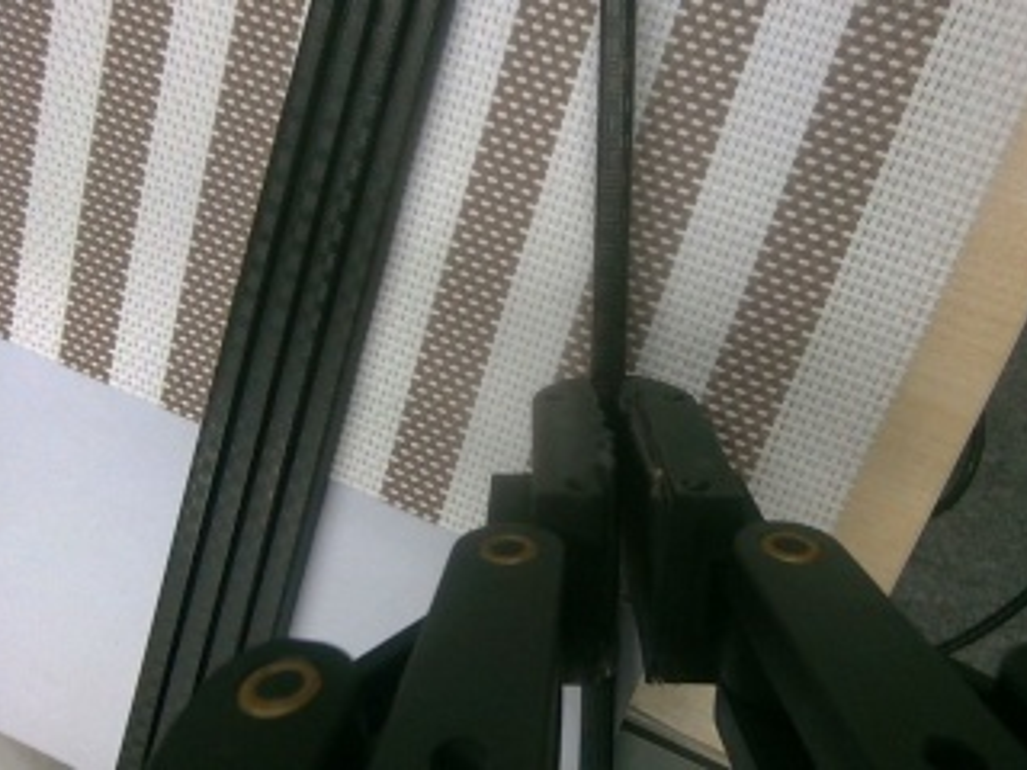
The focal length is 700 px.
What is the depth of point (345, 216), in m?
0.111
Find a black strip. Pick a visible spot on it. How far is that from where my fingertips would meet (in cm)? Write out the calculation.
Where the fingertips would meet: pixel (596, 426), depth ≈ 11.2 cm
Black strip: pixel (335, 168), depth ≈ 11.0 cm
Forward = object depth - fingertip depth = 11.0 - 11.2 = -0.2 cm
Right of the fingertips ≈ -4.1 cm
Down from the fingertips ≈ -4.1 cm
Straight-line distance = √(forward² + right² + down²) = √((-0.2)² + (-4.1)² + (-4.1)²) = 5.8 cm
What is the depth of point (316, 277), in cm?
11.4
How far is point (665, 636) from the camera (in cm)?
7.5
